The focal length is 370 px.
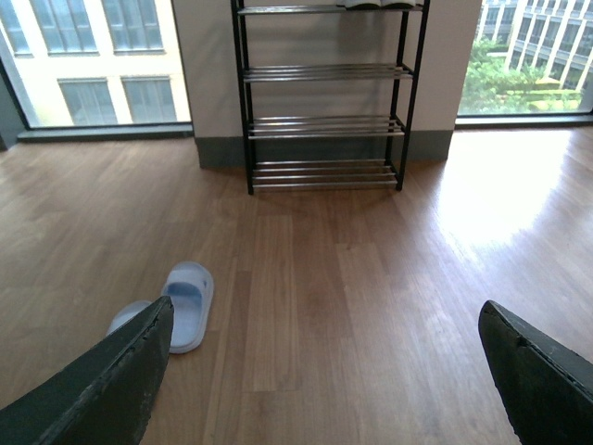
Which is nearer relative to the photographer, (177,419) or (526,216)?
(177,419)

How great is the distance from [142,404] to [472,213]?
47.27 inches

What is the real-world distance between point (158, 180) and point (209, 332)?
792mm

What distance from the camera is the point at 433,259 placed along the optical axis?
938 mm

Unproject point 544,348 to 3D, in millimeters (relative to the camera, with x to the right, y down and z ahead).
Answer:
(52, 26, 77)

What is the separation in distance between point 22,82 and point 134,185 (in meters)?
0.868

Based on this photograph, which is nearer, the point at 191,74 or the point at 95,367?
the point at 95,367

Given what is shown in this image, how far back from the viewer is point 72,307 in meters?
0.804

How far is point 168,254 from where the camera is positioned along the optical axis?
96.1 centimetres

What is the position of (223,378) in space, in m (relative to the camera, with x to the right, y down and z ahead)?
(-0.130, 0.271, 0.656)

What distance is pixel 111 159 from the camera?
1.530 metres

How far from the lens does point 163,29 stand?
1563 mm

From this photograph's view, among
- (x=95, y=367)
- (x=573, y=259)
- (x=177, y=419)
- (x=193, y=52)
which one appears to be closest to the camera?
(x=95, y=367)

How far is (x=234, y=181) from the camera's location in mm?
1342

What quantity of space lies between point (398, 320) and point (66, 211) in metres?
1.044

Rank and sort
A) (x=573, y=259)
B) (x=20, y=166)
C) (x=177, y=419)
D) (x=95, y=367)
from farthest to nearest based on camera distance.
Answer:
(x=20, y=166)
(x=573, y=259)
(x=177, y=419)
(x=95, y=367)

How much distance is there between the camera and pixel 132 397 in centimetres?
7.8

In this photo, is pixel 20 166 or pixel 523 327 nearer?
pixel 523 327

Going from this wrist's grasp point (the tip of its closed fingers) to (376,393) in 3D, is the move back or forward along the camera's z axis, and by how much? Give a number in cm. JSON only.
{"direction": "forward", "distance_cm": 53.2}

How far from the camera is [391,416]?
598 mm

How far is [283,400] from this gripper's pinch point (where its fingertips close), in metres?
0.590

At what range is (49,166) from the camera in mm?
1469

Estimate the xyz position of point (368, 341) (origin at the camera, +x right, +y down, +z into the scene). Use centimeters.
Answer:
(14.0, 22.5, 72.4)

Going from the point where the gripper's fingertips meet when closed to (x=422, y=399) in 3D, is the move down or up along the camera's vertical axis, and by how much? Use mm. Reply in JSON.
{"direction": "down", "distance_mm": 270}

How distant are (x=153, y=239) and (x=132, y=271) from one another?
0.138 m

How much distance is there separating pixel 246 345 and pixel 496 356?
67.5 cm

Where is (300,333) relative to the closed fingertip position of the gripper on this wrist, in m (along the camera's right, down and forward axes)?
(0.000, 0.191, 0.642)
